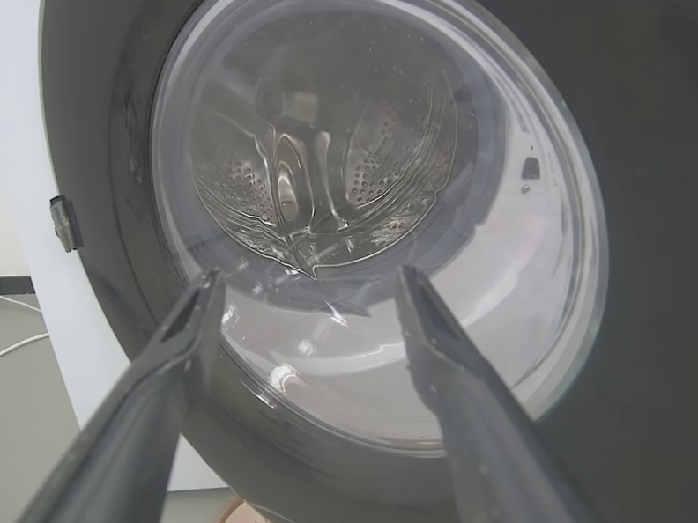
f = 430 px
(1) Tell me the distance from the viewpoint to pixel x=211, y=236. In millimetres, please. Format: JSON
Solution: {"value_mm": 437}
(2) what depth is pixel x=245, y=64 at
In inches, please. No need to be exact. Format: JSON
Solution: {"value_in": 15}
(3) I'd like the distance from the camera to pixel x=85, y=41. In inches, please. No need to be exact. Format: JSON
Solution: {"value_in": 12}
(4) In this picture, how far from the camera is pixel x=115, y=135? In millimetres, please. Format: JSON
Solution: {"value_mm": 334}
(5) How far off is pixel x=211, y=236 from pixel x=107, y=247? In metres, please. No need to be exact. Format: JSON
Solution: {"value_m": 0.10}
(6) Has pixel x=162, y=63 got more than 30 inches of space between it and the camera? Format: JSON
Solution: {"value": false}
